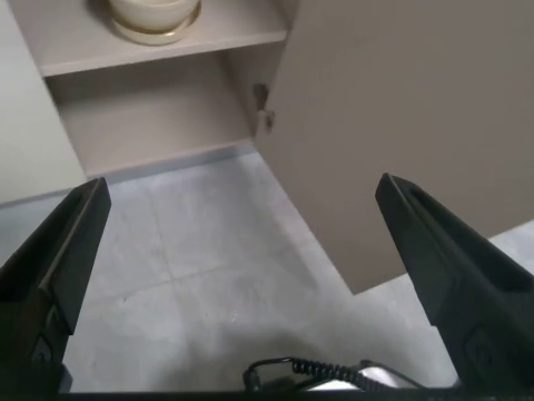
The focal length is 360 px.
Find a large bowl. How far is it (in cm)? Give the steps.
Position in the image: (156, 16)
Edges: (116, 16), (188, 16)
Apparent size = 188 − 116 = 72 px
Physical size ≈ 9.9 cm
Depth = focal length × physical size / apparent size = 360 × 9.9 / 72 = 49.5 cm
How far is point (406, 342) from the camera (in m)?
0.783
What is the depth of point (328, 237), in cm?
68.9
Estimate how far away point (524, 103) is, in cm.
31.3
